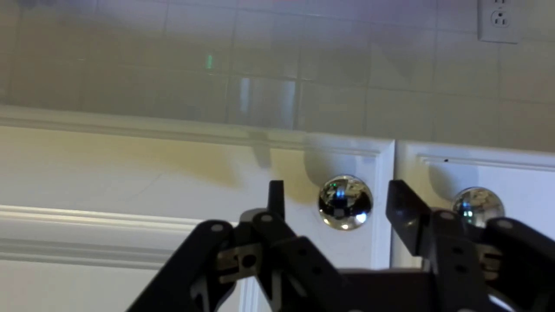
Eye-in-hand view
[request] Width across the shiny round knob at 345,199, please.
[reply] 3.2 cm.
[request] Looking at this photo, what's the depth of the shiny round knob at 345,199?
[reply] 19.1 cm.
